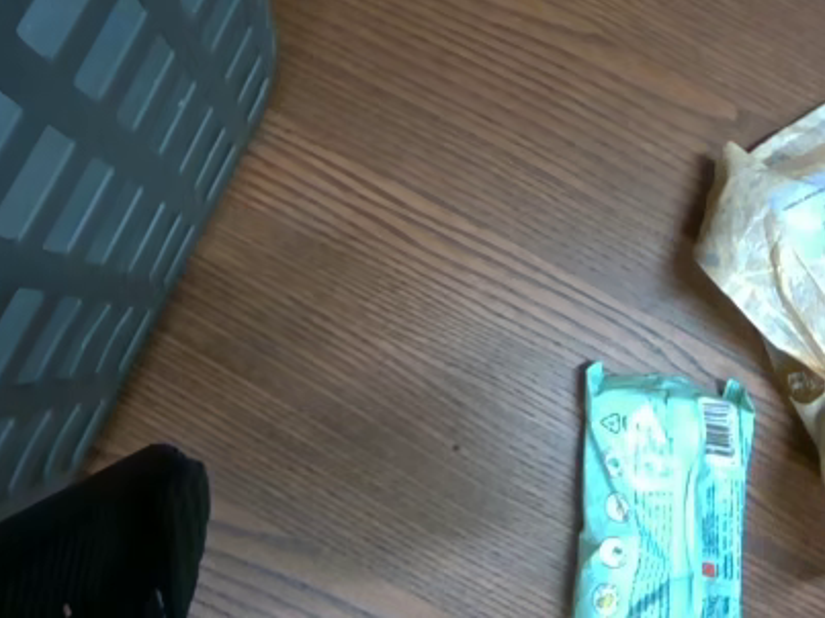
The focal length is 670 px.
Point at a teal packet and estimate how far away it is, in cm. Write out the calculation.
Position in the image: (666, 447)
Opposite edges: (584, 489), (744, 498)
Span in pixels = sqrt((744 - 584)^2 + (498 - 489)^2) = 160 px
True span: about 7.0 cm
Distance from the camera = focal length * true span / span in pixels = 670 * 7.0 / 160 = 29.3 cm
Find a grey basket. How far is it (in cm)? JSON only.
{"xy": [66, 46], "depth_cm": 14.1}
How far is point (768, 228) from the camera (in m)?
0.297
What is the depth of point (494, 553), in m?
0.300
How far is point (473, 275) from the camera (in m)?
0.322
